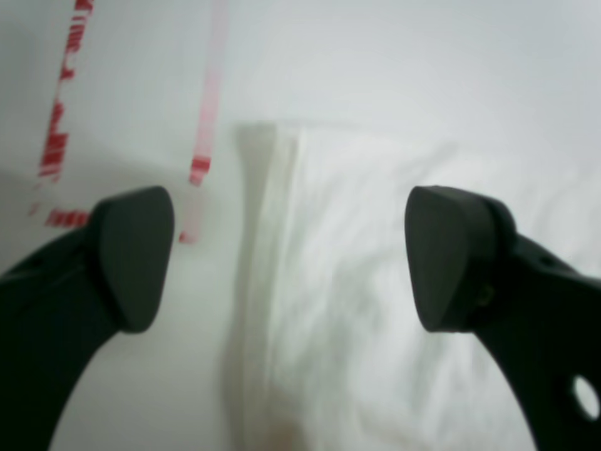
### Let me know the depth of the spot at (149, 54). (in centimeters) Roughly is fine.
20

### What's the camera's distance to the spot at (345, 199)? (in centimeters) Roughly is fine.
19

### Taking 15 centimeters as the threshold, is the spot at (479, 236) beyond it from the camera? (yes/no)
no

### So how far is the spot at (479, 236) from the spot at (568, 77)? (in centimeters) Roughly is fine.
21

### I want to know how far the spot at (31, 93) is from the camera. (in centimeters) Roughly is fine.
19

### From this vantage point, how far off is the spot at (233, 236)? (in centimeters) Roughly is fine.
18

### Check: the spot at (568, 77) nearer than 9 centimeters to camera? (yes/no)
no

